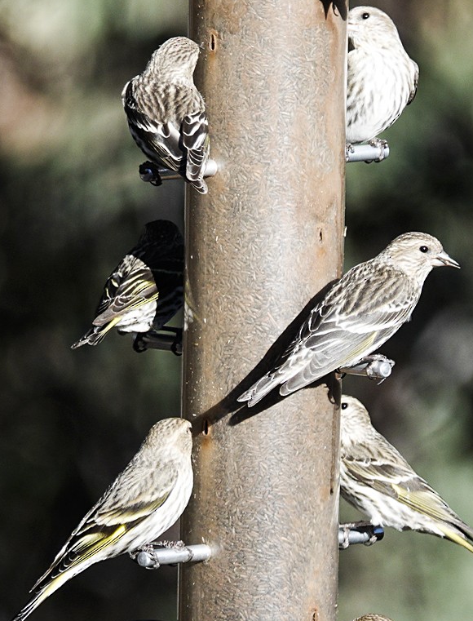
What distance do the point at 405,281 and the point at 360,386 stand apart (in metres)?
3.98

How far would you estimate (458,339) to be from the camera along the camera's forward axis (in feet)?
34.4

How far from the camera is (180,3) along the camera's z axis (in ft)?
32.9

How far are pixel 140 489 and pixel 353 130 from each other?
134 cm

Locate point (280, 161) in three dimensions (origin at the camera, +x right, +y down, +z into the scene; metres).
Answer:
(0.09, -0.30, 6.12)

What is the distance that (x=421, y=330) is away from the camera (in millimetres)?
10449

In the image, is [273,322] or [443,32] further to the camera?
[443,32]

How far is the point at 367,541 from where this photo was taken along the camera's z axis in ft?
21.5

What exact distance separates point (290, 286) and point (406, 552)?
4709 millimetres

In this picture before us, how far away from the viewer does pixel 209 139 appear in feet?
20.2

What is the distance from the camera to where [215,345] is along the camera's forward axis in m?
6.12

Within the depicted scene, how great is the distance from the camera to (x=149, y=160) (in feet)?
22.7

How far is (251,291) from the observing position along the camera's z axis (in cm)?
610

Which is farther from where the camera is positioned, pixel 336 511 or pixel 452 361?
pixel 452 361

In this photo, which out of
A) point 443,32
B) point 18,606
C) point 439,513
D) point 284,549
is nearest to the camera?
point 284,549

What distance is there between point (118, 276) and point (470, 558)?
3251mm

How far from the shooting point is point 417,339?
10465 mm

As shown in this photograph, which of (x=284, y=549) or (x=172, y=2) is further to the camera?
(x=172, y=2)

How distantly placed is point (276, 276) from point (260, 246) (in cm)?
7

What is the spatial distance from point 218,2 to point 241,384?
0.79m

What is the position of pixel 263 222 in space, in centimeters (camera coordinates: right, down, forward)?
(6, -18, 610)

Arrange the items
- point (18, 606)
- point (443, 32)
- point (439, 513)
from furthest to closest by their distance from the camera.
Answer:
point (18, 606) → point (443, 32) → point (439, 513)

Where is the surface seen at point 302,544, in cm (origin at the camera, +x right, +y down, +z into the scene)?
(13, 47, 609)
